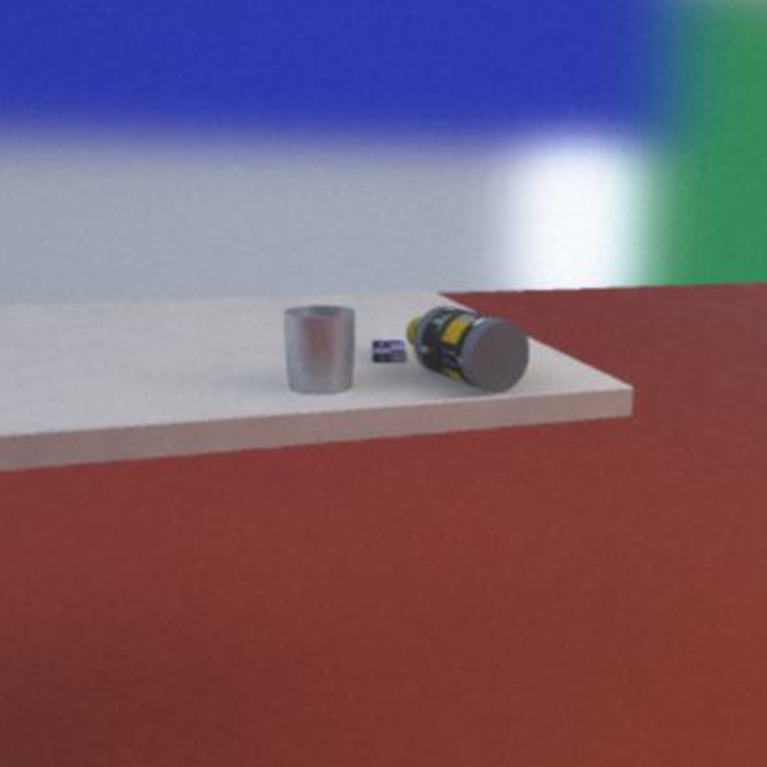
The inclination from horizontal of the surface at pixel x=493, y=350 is 90 deg.
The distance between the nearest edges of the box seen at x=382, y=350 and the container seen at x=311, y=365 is 3.0 inches.
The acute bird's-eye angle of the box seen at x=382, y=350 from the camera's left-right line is 89 deg.
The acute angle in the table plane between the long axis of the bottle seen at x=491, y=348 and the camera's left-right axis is 60 deg.
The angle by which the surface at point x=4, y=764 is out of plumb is 90 deg.
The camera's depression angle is 15 deg.
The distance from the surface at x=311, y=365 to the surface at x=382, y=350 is 5.9 inches.
